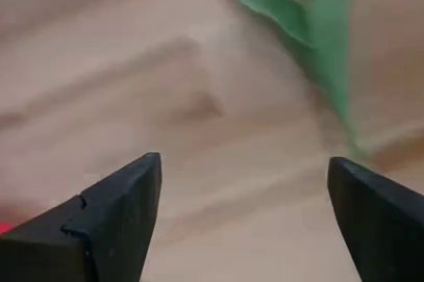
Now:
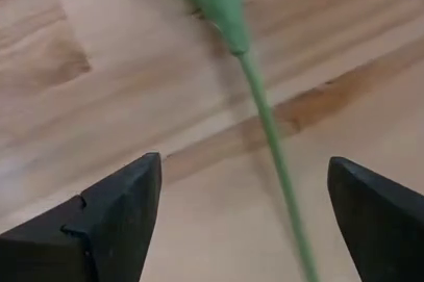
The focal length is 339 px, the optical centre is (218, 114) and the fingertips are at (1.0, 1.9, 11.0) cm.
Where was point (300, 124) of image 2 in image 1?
[386, 166]
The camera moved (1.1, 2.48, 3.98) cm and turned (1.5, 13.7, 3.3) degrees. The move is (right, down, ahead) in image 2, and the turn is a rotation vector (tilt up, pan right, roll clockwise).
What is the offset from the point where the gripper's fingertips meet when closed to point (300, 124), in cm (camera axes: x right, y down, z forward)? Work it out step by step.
Same point in image 1: (386, 166)
Lens distortion: small
Without the rotation = (386, 166) rotated by (-1.5, -13.7, -3.3) degrees = (297, 164)
Shift in y = 164 − 124 = 40 px
Pixels from centre = 164 − 114 = 50 px
Depth = (focal length × move down − pixels from centre × move ahead) / shift = (339 × 2.48 − 50 × 3.98) / 40 = (840.72 − 199) / 40 = 641.72 / 40 = 16.0 cm
Right of the camera = (x − centre x) × depth / focal length = (300 − 218) × 16.0 / 339 = 3.9 cm
Down from the camera = (y − centre y) × depth / focal length = (124 − 114) × 16.0 / 339 = 0.5 cm
Offset = (right, down, depth) − fingertips = (3.9, 0.5, 16.0) − (1.0, 1.9, 11.0) = (2.9, -1.4, 5.0) cm
Is that point where the fingertips would close? no
